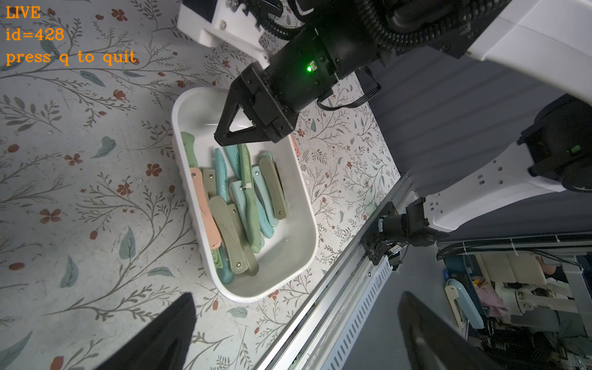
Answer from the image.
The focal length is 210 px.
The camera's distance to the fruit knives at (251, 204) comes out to 30.1cm.
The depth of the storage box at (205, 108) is 26.8cm.
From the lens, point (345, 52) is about 18.1cm away.
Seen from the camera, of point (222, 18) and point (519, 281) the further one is point (519, 281).
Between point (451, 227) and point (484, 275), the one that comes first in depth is point (451, 227).
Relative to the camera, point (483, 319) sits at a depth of 68.2cm.
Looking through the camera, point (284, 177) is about 33.2cm away.
